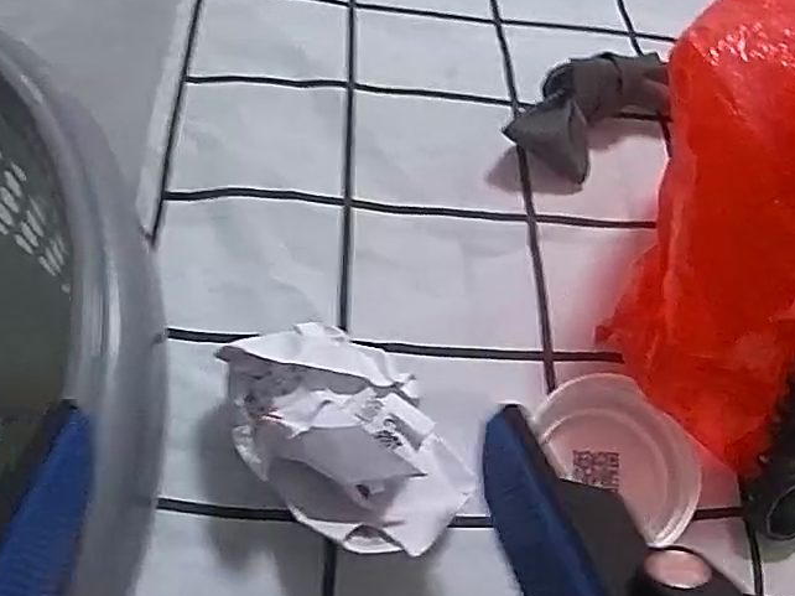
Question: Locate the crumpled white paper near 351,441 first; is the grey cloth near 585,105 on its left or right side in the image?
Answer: Right.

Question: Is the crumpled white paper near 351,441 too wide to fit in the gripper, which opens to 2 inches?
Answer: No.

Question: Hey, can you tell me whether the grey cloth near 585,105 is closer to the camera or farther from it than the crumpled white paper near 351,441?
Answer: Farther.

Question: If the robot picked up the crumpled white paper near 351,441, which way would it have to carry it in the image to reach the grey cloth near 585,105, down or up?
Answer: Up.

